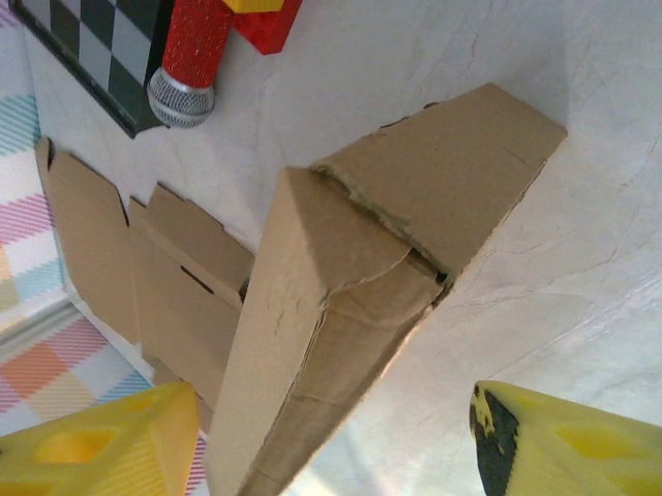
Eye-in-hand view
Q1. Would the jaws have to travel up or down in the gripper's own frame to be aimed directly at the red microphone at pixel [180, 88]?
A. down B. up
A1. B.

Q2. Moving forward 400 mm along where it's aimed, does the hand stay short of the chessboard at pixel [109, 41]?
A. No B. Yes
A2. A.

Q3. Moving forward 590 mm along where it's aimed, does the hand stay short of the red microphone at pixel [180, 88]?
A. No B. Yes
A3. A.

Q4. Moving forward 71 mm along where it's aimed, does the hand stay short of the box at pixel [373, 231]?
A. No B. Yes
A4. A.

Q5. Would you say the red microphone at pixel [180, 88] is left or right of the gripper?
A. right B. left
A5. B.

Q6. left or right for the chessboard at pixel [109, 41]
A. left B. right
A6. A.

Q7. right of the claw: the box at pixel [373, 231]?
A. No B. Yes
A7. B.

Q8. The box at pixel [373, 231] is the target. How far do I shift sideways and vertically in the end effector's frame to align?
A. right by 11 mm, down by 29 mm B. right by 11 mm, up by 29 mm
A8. B.

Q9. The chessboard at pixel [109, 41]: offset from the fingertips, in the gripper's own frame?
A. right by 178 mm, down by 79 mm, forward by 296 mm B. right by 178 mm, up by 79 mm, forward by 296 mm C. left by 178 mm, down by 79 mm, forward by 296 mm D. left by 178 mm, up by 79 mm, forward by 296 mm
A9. D.

